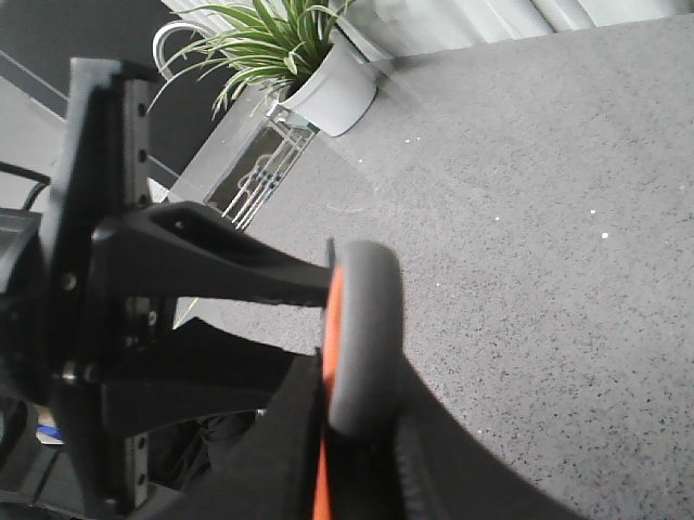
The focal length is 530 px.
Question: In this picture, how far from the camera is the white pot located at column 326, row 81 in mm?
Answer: Approx. 1024 millimeters.

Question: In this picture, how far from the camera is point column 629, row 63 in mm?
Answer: Approx. 567 millimeters.

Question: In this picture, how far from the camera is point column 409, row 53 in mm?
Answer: Approx. 1073 millimeters.

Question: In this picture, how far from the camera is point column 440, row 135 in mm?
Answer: Approx. 780 millimeters.

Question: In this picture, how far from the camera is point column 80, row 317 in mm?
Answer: Approx. 184 millimeters.

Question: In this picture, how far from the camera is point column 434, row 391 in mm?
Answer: Approx. 494 millimeters.

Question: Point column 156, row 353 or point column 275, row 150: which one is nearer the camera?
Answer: Point column 156, row 353.

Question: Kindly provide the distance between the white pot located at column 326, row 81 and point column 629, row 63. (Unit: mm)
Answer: Approx. 584 millimeters.

